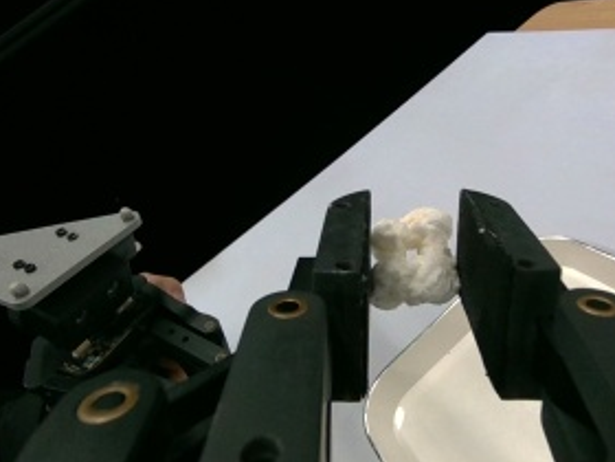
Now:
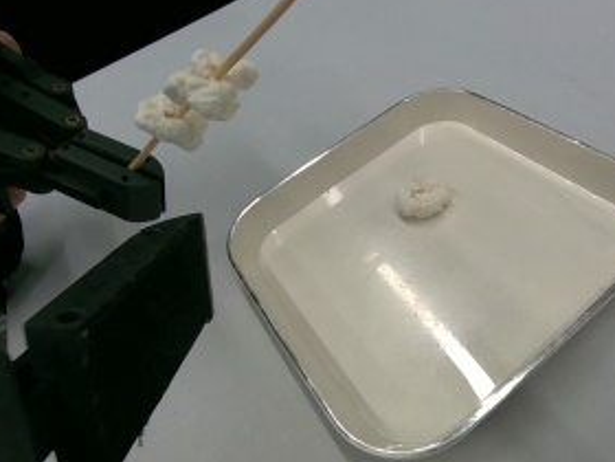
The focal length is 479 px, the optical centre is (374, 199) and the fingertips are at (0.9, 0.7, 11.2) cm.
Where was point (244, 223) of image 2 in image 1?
[375, 399]
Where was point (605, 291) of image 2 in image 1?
out of view
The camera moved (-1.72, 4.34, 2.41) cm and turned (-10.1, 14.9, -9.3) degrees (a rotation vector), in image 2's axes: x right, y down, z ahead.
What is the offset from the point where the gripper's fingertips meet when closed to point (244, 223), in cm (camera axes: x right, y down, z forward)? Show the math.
Match in image 1: (375, 399)
Lens distortion: small
Corrected for the turn = (375, 399) rotated by (10.1, -14.9, 9.3) degrees = (226, 299)
Shift in y = 299 - 223 = 76 px
Pixels from centre = 299 - 199 = 100 px
Depth = (focal length × move down - pixels from centre × move ahead) / shift = (479 × 4.34 - 100 × 2.41) / 76 = (2078.86 - 241) / 76 = 1837.86 / 76 = 24.2 cm
Right of the camera = (x - centre x) × depth / focal length = (244 - 374) × 24.2 / 479 = -6.6 cm
Down from the camera = (y - centre y) × depth / focal length = (223 - 199) × 24.2 / 479 = 1.2 cm
From the fingertips = (right, down, depth) - fingertips = (-6.6, 1.2, 24.2) - (0.9, 0.7, 11.2) = (-7.5, 0.5, 13.0) cm
Between the fingers? no
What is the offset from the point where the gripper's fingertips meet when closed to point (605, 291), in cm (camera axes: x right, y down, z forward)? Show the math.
Match in image 1: out of view, so can't triangulate
Depth ≈ 15.8 cm
Right of the camera = (x - centre x) × depth / focal length = (605 - 374) × 15.8 / 479 = 7.6 cm
Down from the camera = (y - centre y) × depth / focal length = (291 - 199) × 15.8 / 479 = 3.0 cm
From the fingertips = (right, down, depth) - fingertips = (7.6, 3.0, 15.8) - (0.9, 0.7, 11.2) = (6.7, 2.3, 4.6) cm
Between the fingers? no
